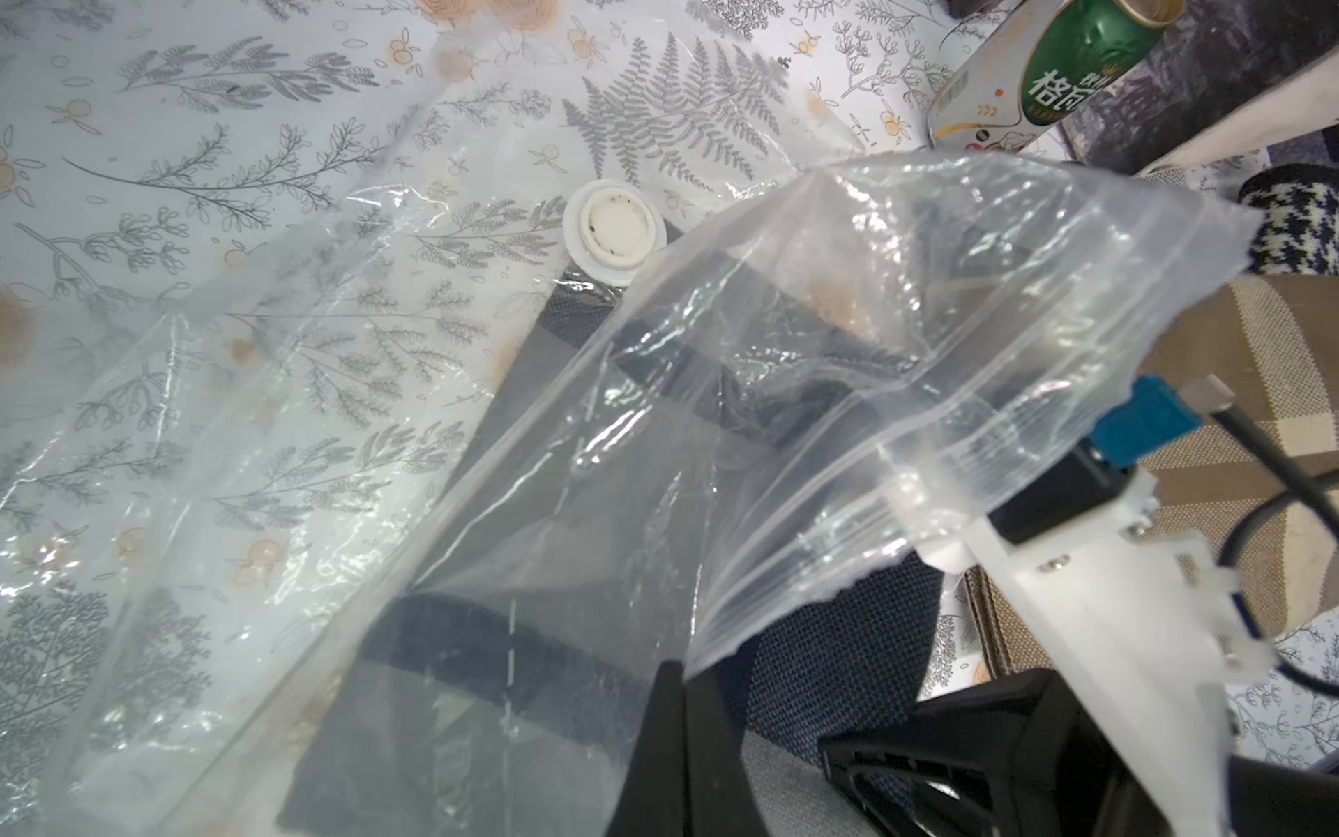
**Question:** The valve cap: how wide? A rough figure will do. Don't use digits.
**Answer:** Two inches.

